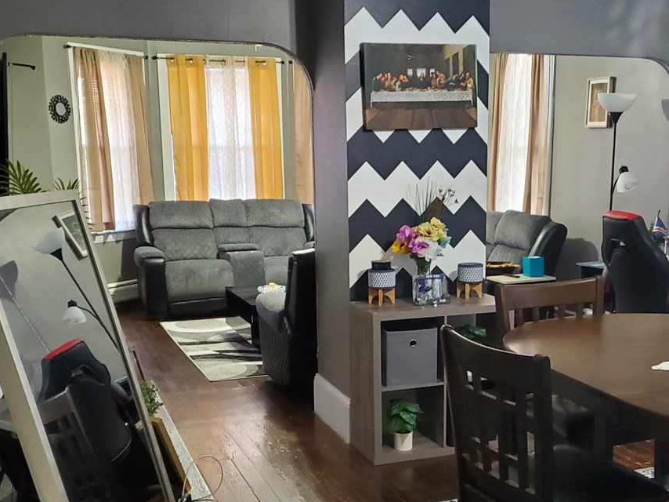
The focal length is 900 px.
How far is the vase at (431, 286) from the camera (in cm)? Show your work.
Opposite edges: (435, 267), (435, 306)
Real size ≈ 19.5 cm
Apparent size = 306 − 267 = 39 px
Distance from the camera = focal length × real size ÷ apparent size = 900 × 19.5 ÷ 39 = 450.0 cm
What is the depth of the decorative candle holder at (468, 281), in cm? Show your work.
Opposite edges: (469, 262), (469, 299)
Real size ≈ 19.2 cm
Apparent size = 299 − 262 = 37 px
Distance from the camera = focal length × real size ÷ apparent size = 900 × 19.2 ÷ 37 = 467.0 cm
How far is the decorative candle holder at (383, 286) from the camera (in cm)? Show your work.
Opposite edges: (381, 261), (382, 305)
Real size ≈ 22.2 cm
Apparent size = √((382 − 381)² + (305 − 261)²) = 44 px
Distance from the camera = focal length × real size ÷ apparent size = 900 × 22.2 ÷ 44 = 454.1 cm
